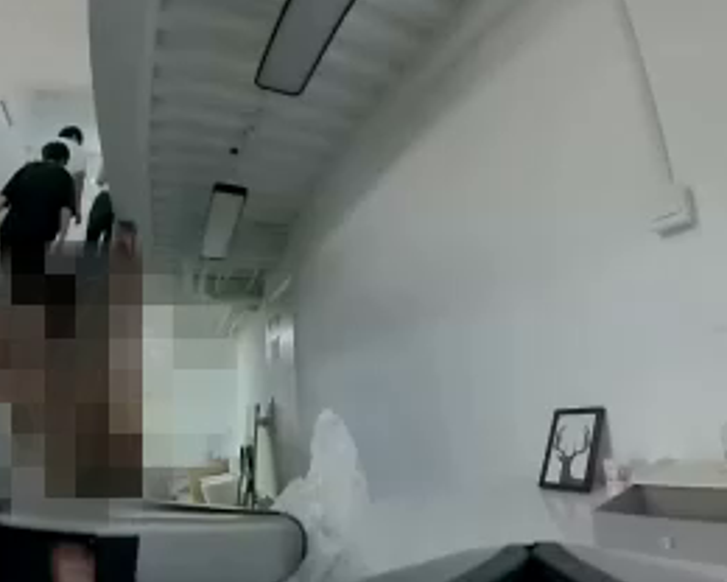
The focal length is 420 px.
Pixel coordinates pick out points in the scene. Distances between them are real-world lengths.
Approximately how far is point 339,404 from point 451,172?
1.44 metres

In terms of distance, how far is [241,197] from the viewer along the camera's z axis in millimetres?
2700

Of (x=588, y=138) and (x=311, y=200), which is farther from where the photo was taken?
(x=311, y=200)

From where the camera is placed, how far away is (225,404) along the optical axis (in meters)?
4.45

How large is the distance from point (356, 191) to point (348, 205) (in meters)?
0.13

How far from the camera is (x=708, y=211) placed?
0.61m

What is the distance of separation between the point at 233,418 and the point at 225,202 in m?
2.53

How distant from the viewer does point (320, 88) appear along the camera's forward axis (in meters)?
2.21

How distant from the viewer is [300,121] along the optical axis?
2.49 m

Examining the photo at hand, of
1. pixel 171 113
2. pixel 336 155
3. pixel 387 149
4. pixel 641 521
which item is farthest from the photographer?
pixel 336 155

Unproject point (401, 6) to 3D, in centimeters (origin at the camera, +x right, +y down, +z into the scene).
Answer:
(8.3, -120.3, 167.6)

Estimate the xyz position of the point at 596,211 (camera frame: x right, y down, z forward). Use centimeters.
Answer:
(52.5, -19.8, 87.1)

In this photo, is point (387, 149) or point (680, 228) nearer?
point (680, 228)

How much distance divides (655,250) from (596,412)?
1.270 feet

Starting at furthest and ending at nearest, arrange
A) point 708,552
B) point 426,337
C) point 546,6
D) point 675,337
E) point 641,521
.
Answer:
point 426,337
point 546,6
point 675,337
point 641,521
point 708,552

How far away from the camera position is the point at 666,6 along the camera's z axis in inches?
27.87

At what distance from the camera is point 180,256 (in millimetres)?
4374

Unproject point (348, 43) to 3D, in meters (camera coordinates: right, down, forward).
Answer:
(-0.130, -1.134, 1.906)

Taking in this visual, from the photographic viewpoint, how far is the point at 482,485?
115.0 centimetres

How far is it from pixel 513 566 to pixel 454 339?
4.373ft

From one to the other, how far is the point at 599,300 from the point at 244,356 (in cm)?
428.1

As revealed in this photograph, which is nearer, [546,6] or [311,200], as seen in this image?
[546,6]

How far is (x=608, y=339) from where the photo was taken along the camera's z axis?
0.81m
